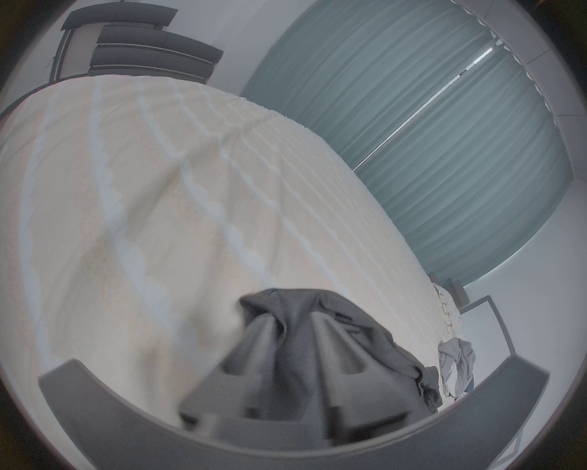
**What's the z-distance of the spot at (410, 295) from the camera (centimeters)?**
I'd say 39.9 cm.

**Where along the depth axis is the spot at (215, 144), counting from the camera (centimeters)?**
Roughly 19.1 cm.

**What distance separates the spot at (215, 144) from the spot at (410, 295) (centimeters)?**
~59.9 cm

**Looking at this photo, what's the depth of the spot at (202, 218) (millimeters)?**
About 123 mm from the camera.

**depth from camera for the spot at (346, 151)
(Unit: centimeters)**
Maybe 130.4 cm.

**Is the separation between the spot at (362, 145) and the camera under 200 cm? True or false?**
True

